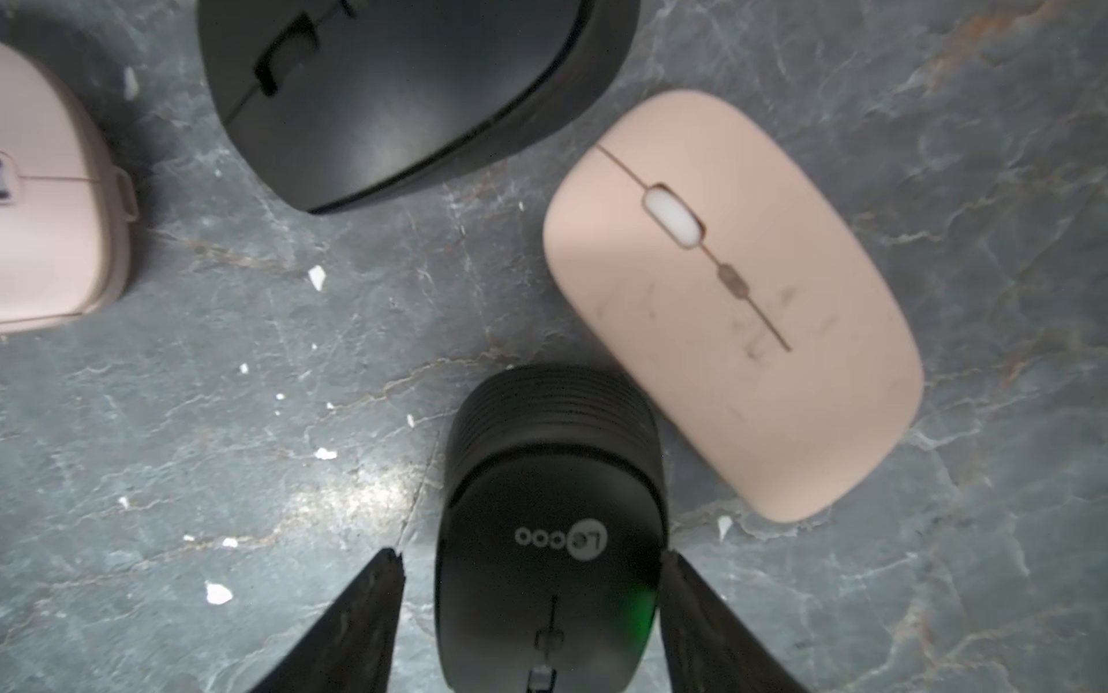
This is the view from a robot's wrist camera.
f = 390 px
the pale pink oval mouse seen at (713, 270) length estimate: 10.5 cm
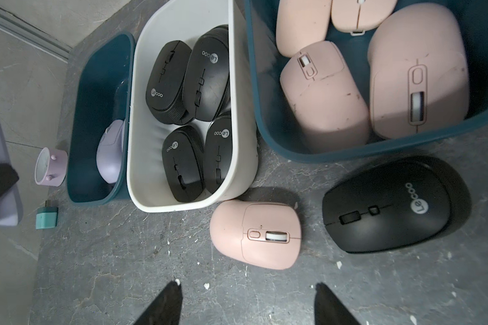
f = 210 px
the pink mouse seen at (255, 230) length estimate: 9.6 cm
